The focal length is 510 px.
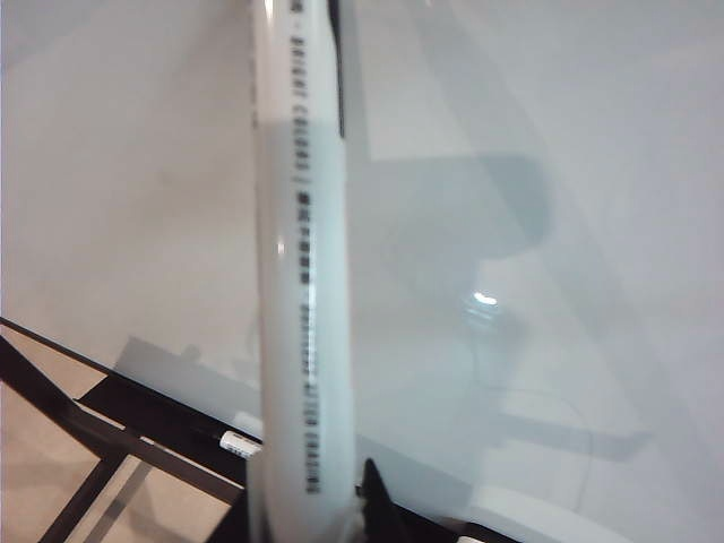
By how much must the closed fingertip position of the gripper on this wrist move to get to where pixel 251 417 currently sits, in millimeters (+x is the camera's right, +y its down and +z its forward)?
(-80, 75, 294)

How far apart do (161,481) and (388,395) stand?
102.5 centimetres

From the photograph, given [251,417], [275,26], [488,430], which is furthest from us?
[251,417]

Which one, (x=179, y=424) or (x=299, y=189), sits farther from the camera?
(x=179, y=424)

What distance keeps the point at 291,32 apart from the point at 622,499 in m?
0.243

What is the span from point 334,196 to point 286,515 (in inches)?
1.90

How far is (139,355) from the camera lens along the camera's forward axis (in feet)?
1.307

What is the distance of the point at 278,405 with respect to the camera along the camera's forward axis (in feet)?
0.245

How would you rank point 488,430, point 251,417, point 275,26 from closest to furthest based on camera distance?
point 275,26 < point 488,430 < point 251,417

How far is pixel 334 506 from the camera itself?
7.8cm

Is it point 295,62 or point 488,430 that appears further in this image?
point 488,430

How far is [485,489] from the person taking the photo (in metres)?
0.287

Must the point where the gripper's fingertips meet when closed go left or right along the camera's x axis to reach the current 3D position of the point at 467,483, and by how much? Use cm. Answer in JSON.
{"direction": "right", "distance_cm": 6.5}

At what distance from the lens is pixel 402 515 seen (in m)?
0.385

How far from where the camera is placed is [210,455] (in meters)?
0.430

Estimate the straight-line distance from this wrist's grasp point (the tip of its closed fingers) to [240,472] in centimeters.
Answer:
36.0

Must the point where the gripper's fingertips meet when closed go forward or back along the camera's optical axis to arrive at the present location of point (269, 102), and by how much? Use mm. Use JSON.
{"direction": "back", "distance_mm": 27}

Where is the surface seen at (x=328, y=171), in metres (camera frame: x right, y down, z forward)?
(-0.006, -0.014, 0.071)

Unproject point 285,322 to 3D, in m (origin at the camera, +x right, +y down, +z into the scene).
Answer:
(-0.012, 0.007, 0.072)

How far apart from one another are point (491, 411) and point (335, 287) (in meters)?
0.171

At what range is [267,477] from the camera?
0.079m

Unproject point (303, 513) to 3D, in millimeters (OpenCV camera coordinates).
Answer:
(-10, 36, 77)

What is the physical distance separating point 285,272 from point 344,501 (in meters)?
0.037

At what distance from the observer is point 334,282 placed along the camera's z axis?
0.073 metres

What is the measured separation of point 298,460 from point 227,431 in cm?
38.5

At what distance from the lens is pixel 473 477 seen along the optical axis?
283 millimetres

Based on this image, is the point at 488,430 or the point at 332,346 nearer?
the point at 332,346
